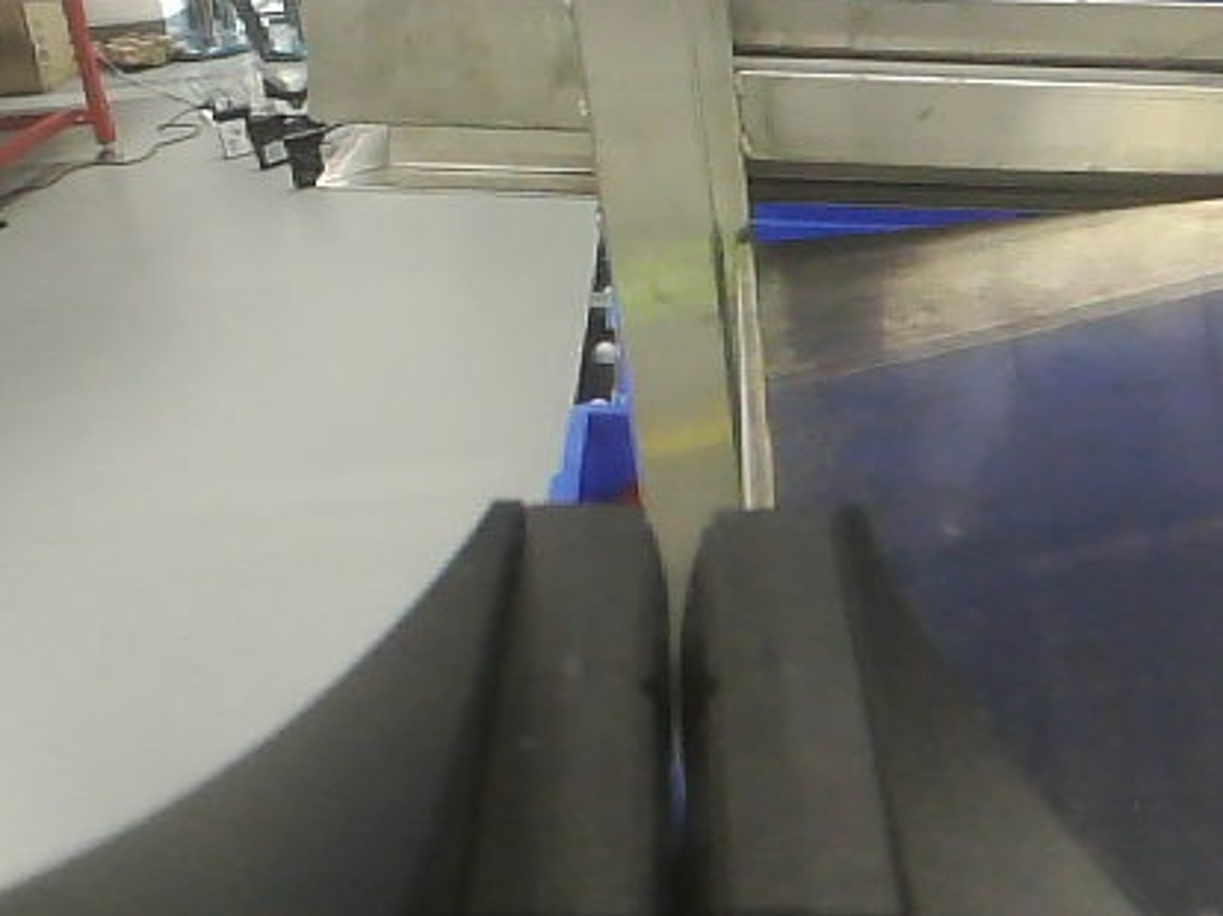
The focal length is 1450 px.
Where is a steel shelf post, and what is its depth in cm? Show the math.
Pixel: (657, 122)
Endpoints: (588, 115), (734, 95)
Span in pixels = sqrt((734 - 588)^2 + (115 - 95)^2) = 147 px
True span: about 6.2 cm
Depth = focal length * true span / span in pixels = 1450 * 6.2 / 147 = 61.2 cm
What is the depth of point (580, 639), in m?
0.10
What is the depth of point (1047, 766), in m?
0.33
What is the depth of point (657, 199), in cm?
61.8
